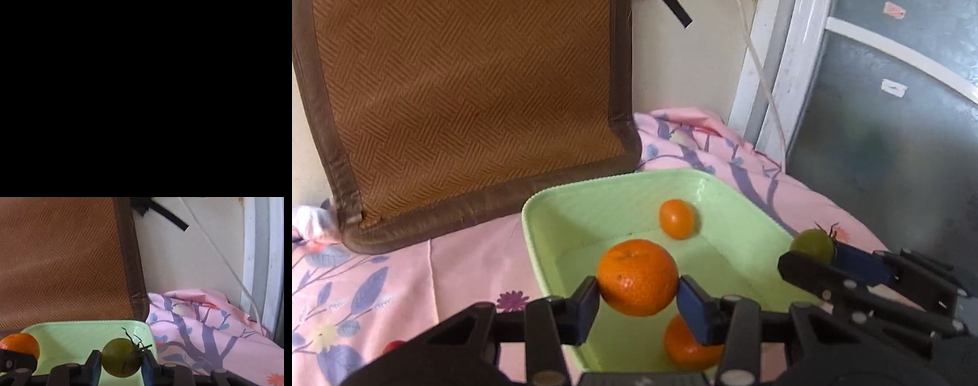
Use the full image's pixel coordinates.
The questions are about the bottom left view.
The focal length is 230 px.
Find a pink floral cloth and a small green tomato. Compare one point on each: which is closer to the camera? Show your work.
Pink floral cloth: pixel (248, 349), depth ≈ 28.9 cm
Small green tomato: pixel (120, 356), depth ≈ 13.2 cm
Comparison: 13.2 < 28.9
Closer to the camera: small green tomato
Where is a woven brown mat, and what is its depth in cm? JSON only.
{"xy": [51, 252], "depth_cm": 42.9}
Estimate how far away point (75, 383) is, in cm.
9.1
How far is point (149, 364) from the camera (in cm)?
11.4
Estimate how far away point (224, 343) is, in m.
0.312
